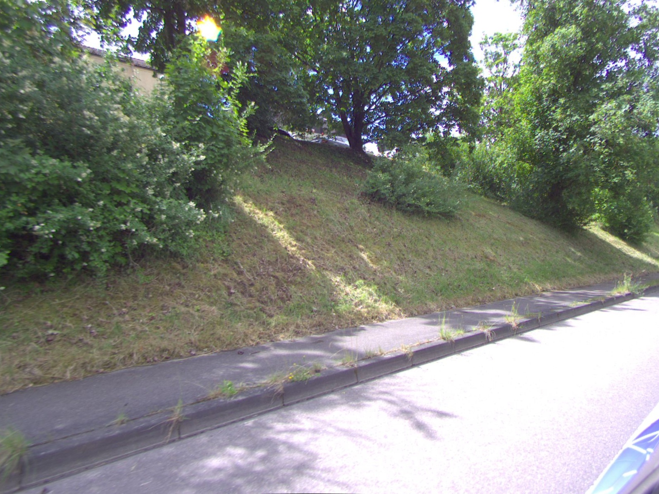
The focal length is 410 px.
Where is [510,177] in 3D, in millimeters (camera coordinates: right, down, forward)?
(10002, -3716, 23134)

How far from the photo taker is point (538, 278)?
12.5 meters

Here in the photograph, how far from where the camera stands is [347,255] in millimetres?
9002

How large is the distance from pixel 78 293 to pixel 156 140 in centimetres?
266

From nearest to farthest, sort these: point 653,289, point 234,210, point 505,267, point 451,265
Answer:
1. point 234,210
2. point 451,265
3. point 505,267
4. point 653,289

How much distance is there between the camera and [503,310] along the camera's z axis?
27.4ft

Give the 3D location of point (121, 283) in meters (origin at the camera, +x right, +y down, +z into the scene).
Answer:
(-2.79, 0.48, 5.38)

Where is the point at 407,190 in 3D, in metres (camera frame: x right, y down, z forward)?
(2.38, -1.67, 12.59)

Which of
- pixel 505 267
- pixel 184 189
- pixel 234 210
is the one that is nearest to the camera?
pixel 184 189

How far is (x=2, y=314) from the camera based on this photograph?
4.23 meters

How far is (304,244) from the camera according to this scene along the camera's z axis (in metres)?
8.56

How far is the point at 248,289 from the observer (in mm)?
6533

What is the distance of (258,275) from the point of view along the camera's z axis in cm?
697

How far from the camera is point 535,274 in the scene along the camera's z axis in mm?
12541

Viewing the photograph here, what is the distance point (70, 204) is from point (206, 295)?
211 cm

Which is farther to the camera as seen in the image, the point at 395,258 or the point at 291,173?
the point at 291,173

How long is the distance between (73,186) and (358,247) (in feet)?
19.7

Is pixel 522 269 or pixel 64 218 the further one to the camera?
pixel 522 269

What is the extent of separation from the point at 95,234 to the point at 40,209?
2.12 ft

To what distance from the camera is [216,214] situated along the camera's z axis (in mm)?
7233

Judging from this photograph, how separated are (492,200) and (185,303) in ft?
66.1

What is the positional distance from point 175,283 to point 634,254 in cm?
2603

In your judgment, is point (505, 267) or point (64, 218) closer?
point (64, 218)
